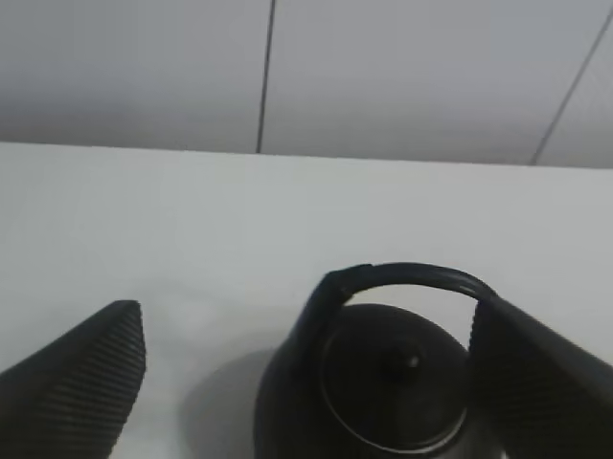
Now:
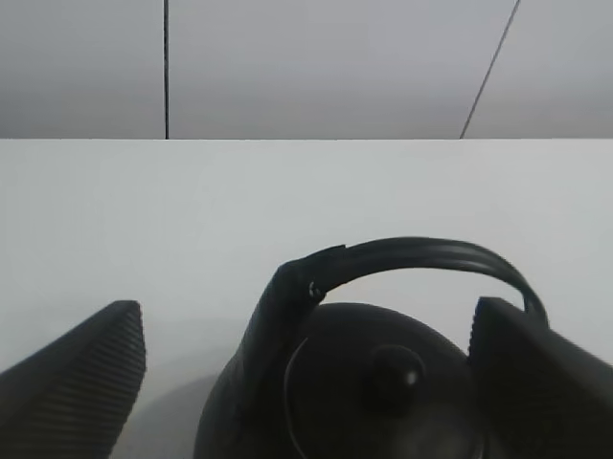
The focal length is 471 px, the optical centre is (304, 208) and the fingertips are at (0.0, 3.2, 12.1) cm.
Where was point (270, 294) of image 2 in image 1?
[316, 293]
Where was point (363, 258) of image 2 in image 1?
[382, 274]
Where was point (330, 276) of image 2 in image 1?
[358, 284]
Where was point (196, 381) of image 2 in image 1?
[259, 351]
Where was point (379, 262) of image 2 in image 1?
[394, 278]
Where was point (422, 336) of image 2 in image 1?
[427, 330]
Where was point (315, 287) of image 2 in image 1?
[346, 290]
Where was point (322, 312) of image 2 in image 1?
[350, 309]
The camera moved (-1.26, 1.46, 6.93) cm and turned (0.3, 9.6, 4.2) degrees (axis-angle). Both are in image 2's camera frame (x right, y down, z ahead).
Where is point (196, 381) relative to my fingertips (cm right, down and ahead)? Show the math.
Match in image 1: (259, 351)
Lens distortion: small, but the parallax is too slight for a reliable depth
Depth by eye: about 26.1 cm
Right of the camera = (x - centre x) * depth / focal length = (196 - 304) * 26.1 / 471 = -6.0 cm
Down from the camera = (y - centre y) * depth / focal length = (381 - 208) * 26.1 / 471 = 9.6 cm
Offset = (right, down, depth) - fingertips = (-6.0, 9.6, 26.1) - (0.0, 3.2, 12.1) = (-6.0, 6.4, 14.0) cm
Between the fingers? no
